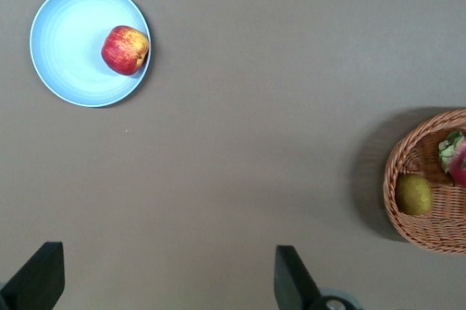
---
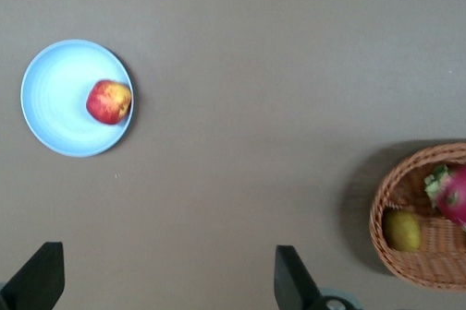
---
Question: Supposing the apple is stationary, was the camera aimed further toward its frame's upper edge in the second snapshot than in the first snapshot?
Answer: Yes.

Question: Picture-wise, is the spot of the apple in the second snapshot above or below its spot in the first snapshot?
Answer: Below.

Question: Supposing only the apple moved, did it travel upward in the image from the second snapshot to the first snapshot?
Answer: Yes.

